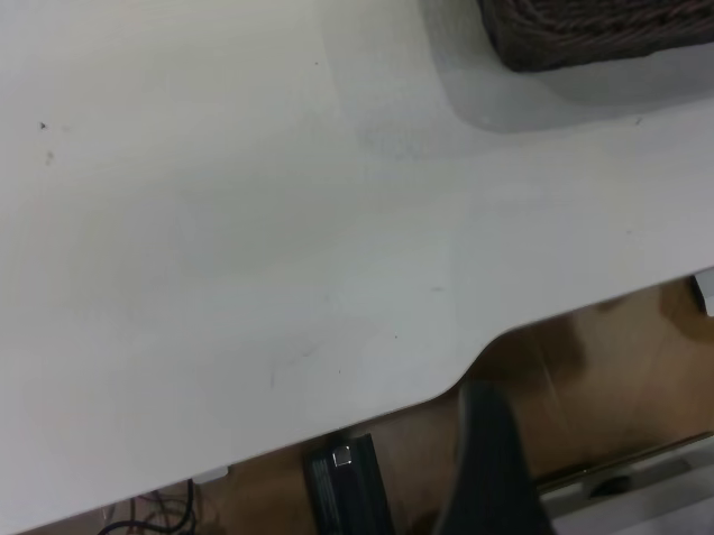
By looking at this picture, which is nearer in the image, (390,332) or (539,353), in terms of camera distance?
(390,332)

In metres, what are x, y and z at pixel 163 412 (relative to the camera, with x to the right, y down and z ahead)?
(-0.110, 0.082, 0.392)

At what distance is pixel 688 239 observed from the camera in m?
0.432

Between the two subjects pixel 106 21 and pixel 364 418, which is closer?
pixel 364 418

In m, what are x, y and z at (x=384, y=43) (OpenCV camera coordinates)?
(0.018, -0.148, 0.456)

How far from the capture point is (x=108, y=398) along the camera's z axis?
393 mm

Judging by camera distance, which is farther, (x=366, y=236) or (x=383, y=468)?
(x=383, y=468)

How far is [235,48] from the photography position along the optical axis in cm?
45.1

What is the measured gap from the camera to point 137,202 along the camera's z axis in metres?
0.422

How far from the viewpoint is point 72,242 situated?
0.414 m

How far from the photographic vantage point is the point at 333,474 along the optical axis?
112.4 cm

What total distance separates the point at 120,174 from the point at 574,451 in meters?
1.069

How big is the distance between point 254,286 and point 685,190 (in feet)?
0.914

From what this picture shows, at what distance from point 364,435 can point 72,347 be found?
82.4 cm

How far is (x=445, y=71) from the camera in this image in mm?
453

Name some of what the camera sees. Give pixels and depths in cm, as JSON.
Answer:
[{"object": "black box", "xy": [346, 491], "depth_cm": 111.8}]

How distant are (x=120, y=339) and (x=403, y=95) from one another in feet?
0.758

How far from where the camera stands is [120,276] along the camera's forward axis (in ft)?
1.347
